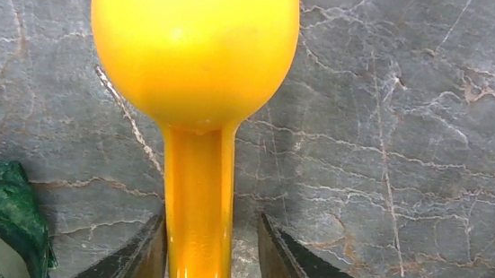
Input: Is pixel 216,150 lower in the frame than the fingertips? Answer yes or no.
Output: no
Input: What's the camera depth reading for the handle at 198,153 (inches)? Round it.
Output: 5in
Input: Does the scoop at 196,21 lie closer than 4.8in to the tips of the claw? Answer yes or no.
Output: yes
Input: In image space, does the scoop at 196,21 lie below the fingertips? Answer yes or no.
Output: no
